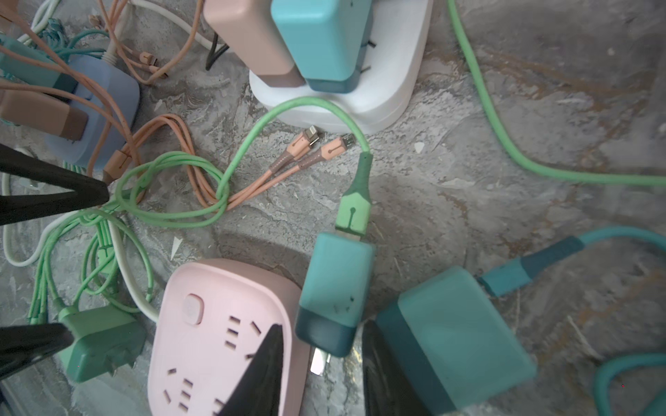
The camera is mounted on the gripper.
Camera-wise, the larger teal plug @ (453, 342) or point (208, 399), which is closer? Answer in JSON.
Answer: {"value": "larger teal plug @ (453, 342)"}
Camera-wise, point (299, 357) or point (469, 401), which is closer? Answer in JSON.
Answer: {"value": "point (469, 401)"}
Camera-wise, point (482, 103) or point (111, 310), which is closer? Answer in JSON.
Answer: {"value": "point (482, 103)"}
